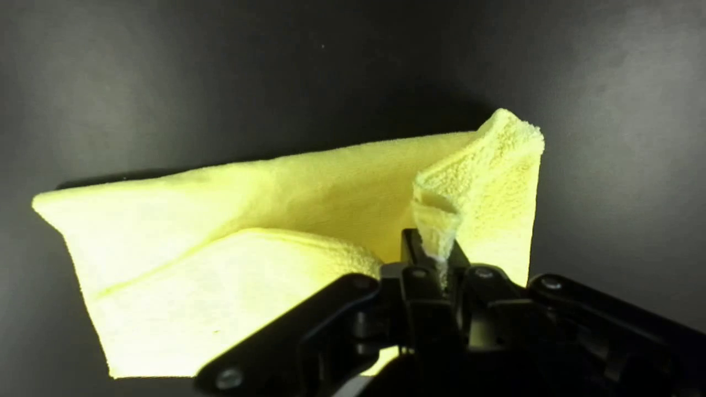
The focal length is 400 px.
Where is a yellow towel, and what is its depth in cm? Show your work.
Position in the image: (204, 246)
Opposite edges: (81, 291), (534, 208)
Apparent size = √((534 - 81)² + (291 - 208)²) = 461 px
Actual size ≈ 31.3 cm
Depth = focal length × actual size / apparent size = 400 × 31.3 / 461 = 27.2 cm
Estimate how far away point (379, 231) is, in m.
0.250
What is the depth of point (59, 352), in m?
0.335
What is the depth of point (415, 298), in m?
0.109
